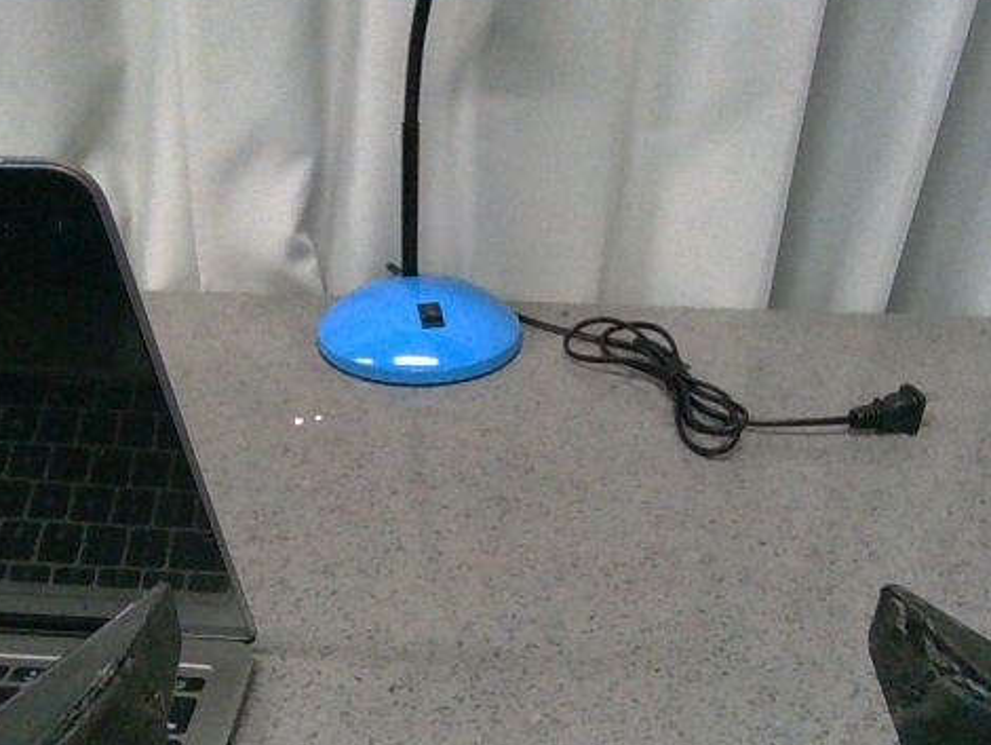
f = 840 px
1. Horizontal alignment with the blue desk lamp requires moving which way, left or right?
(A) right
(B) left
(B)
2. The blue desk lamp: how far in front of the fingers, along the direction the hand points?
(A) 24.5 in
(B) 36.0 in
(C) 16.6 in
(C)
